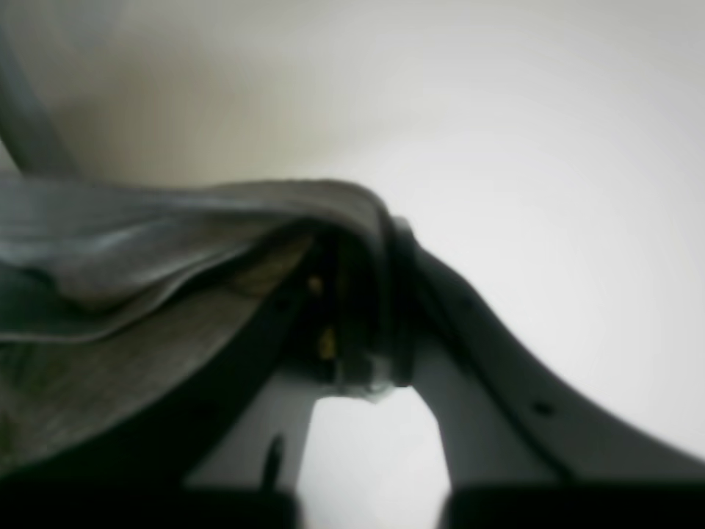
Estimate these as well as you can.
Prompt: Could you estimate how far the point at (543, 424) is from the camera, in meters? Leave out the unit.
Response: 0.054

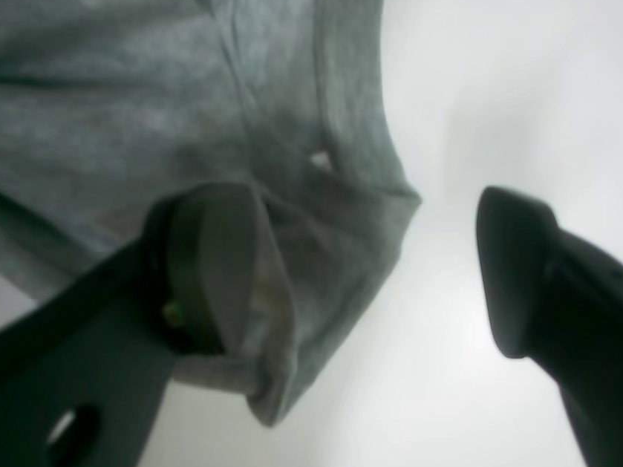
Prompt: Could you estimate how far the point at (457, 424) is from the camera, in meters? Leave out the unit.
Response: 0.188

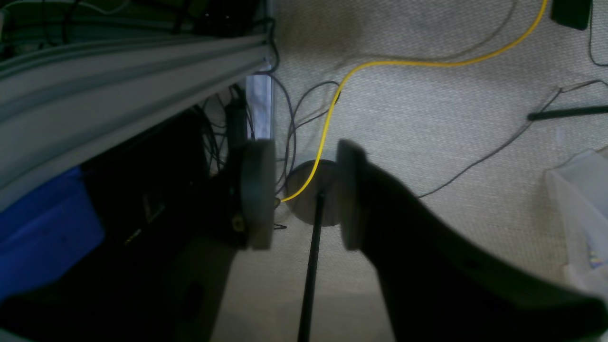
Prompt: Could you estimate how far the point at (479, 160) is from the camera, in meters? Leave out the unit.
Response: 0.554

